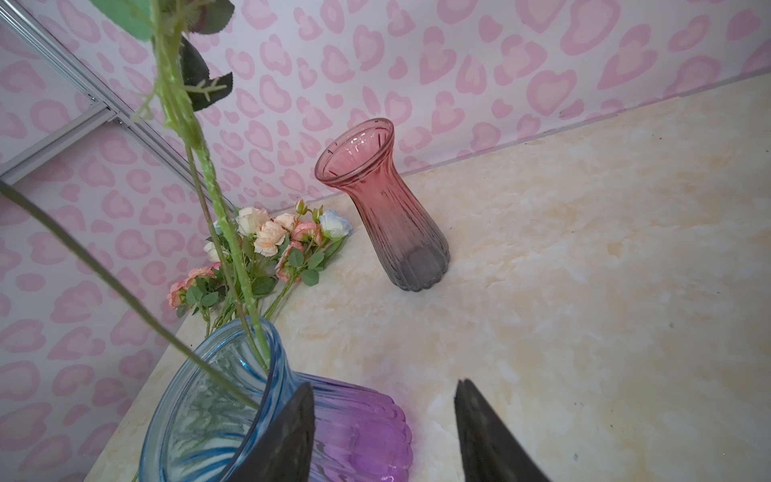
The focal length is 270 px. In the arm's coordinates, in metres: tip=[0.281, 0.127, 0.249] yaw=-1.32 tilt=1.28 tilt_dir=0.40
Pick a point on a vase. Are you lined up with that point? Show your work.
Vase: at (408, 265)
Where the gripper would land, going straight down: (501, 475)
Error right in the image ≈ -0.047 m
Error up in the image ≈ 0.204 m
Image right, in the arm's axes = (cos(yaw), sin(yaw)) = (cos(-1.32), sin(-1.32)) = (0.248, -0.969)
Image up, in the arm's axes = (-sin(yaw), cos(yaw)) = (0.969, 0.248)
Move = error right × image right + error up × image up = -0.047 × (0.248, -0.969) + 0.204 × (0.969, 0.248) = (0.186, 0.096) m
Target = tip + move = (0.281, 0.127) + (0.186, 0.096) = (0.467, 0.223) m
Distance to move = √(0.186² + 0.096²) = 0.209 m
Lined up (within 0.02 m)? 0.209 ≥ 0.02, so no
